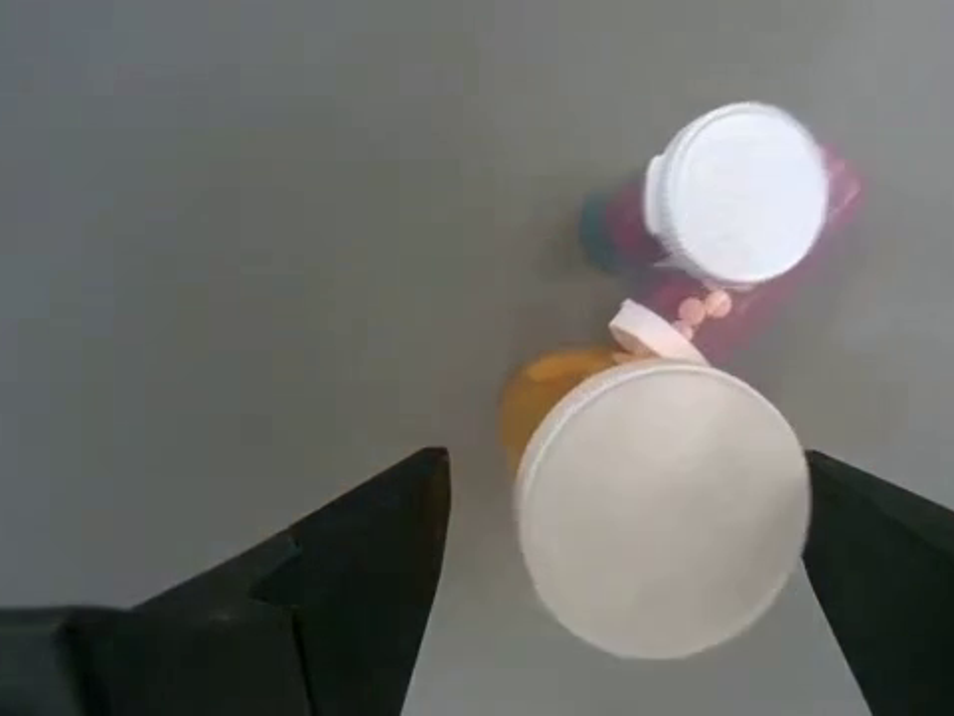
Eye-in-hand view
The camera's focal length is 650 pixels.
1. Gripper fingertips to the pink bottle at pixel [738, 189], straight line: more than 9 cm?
no
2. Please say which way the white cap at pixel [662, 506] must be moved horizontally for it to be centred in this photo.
left
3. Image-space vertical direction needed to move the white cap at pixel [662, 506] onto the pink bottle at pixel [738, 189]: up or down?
up
